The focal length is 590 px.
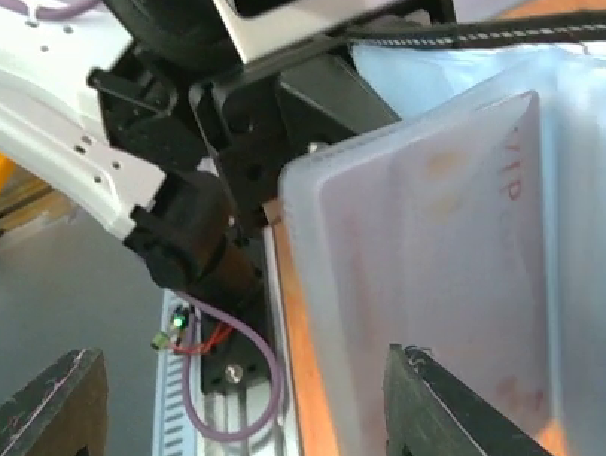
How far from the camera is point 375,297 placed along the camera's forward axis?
12.1cm

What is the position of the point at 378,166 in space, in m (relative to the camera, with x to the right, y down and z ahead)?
(0.014, -0.012, 0.110)

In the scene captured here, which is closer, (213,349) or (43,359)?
(213,349)

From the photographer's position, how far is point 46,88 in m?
0.326

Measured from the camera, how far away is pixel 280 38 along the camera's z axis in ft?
0.662

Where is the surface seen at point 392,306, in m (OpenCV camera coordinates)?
(0.018, 0.016, 0.124)

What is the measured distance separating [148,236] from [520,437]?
1.316 ft

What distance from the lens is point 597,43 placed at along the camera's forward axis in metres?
0.114

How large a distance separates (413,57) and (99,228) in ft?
2.176

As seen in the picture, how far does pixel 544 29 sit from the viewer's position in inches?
4.76

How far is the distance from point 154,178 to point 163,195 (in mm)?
16

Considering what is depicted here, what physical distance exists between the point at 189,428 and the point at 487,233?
0.422 meters

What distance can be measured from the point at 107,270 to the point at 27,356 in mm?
130

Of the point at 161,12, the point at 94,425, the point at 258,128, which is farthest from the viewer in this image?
the point at 161,12

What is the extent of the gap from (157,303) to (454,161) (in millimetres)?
532

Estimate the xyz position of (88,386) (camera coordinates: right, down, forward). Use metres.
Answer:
(-0.033, 0.024, 0.090)

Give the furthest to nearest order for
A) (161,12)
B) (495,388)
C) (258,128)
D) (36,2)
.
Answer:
(36,2), (161,12), (258,128), (495,388)

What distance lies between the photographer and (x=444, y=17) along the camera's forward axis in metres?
0.215

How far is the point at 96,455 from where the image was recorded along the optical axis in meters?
0.097

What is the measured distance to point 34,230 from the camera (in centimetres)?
82.7

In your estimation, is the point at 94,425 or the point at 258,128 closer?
the point at 94,425

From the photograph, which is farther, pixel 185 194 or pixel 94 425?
pixel 185 194

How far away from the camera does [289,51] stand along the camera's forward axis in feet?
0.647
